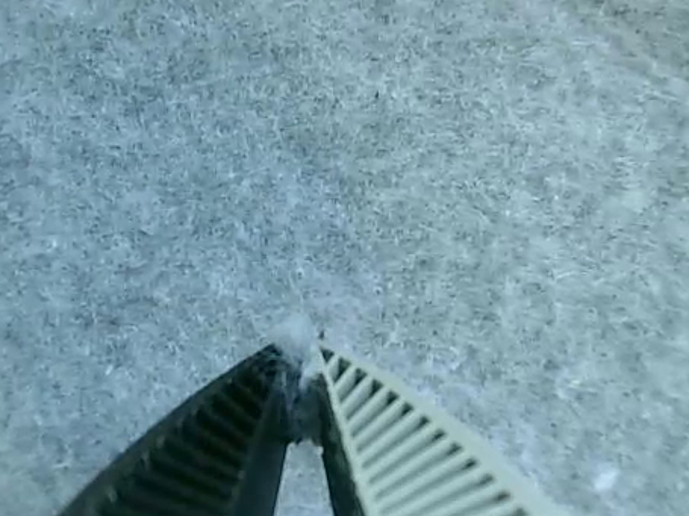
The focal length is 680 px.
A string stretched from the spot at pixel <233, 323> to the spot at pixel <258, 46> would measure seventy-three millimetres.
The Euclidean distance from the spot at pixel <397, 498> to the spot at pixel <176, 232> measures one hundred seven millimetres.
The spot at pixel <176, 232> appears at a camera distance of one hundred seventy-six millimetres.
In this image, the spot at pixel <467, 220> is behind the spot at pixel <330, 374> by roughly fifty-two millimetres.
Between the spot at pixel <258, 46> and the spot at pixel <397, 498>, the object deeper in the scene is the spot at pixel <258, 46>.
